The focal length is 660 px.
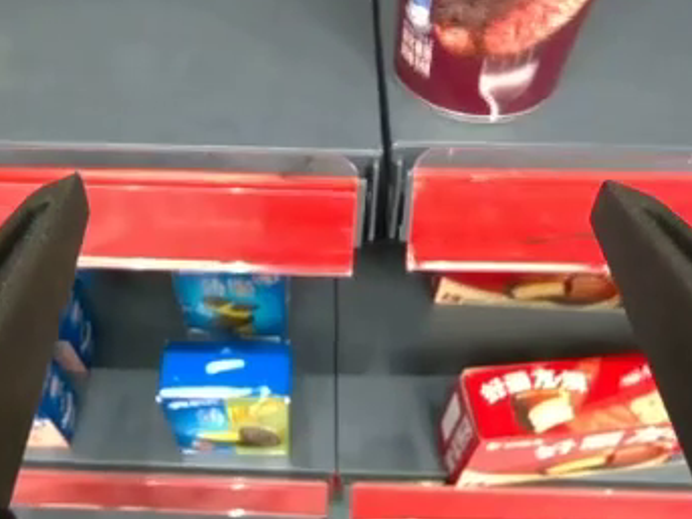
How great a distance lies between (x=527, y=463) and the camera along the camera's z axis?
52.5 centimetres

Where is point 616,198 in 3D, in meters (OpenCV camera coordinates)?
(0.048, -0.011, 0.120)

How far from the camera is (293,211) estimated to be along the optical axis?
9.28 inches

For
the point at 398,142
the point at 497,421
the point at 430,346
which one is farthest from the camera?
the point at 430,346

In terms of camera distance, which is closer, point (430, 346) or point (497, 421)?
point (497, 421)

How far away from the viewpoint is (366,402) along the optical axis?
591 mm

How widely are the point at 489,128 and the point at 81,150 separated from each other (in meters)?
0.147

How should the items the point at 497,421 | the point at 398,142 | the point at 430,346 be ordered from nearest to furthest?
the point at 398,142, the point at 497,421, the point at 430,346

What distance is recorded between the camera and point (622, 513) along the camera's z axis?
1.903 ft

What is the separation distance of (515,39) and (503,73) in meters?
0.014

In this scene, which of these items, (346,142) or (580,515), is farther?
(580,515)

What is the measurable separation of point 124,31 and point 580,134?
0.187 metres

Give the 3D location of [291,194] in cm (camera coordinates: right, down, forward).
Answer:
(-2.0, -2.3, 23.2)

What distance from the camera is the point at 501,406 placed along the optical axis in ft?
1.637

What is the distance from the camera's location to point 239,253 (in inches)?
9.66

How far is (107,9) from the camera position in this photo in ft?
0.911

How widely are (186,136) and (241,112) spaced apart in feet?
0.075

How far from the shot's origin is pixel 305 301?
25.32 inches

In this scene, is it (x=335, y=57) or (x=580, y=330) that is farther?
(x=580, y=330)

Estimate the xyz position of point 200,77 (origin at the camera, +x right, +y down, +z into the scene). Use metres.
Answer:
(-0.058, -0.072, 0.254)

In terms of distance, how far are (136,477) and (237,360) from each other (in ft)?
0.514

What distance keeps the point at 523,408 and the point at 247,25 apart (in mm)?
351

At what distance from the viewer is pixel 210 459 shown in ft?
1.798
